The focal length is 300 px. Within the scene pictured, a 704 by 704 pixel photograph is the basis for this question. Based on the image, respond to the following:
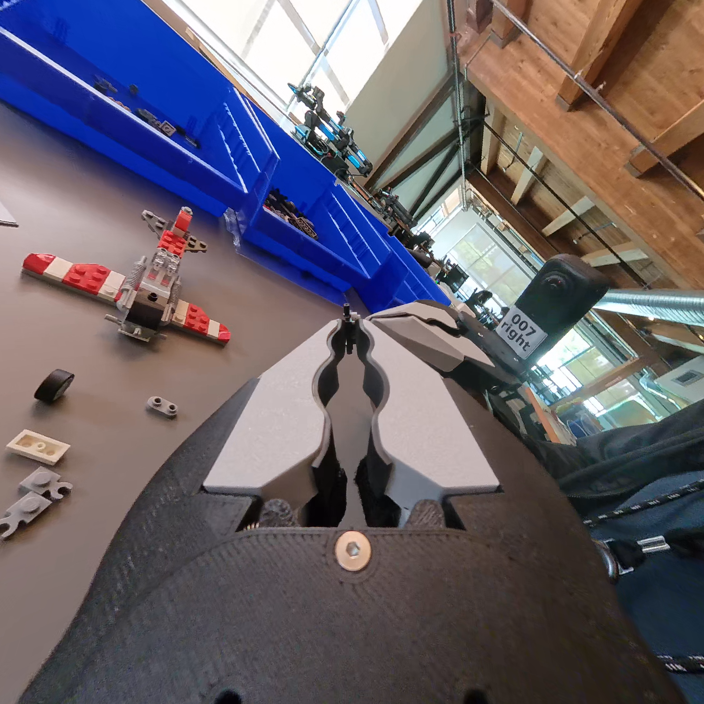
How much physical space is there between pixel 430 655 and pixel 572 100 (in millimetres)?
5400

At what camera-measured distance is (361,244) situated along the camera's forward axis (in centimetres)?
50.8

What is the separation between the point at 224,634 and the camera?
0.04m

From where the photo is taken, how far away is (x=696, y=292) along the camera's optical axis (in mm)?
3388

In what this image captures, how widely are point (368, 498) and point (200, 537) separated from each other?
187 millimetres

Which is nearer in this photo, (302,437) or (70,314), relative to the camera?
(302,437)

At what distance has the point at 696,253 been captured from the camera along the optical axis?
3557 mm

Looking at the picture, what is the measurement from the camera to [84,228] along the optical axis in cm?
20.9

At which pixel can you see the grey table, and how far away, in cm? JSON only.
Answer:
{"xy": [76, 198], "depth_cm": 22.3}

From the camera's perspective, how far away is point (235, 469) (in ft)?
0.22

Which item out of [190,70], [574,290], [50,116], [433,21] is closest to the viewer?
[574,290]

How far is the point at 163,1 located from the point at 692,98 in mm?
4509

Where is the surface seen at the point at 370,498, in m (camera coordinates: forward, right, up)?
(0.221, 0.014, -0.110)

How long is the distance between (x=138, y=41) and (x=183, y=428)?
554mm

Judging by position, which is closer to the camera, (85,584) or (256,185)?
(85,584)

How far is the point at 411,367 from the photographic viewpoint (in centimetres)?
9.9

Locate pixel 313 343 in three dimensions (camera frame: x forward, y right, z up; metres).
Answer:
(0.112, -0.015, 0.003)

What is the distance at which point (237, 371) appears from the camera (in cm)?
22.2
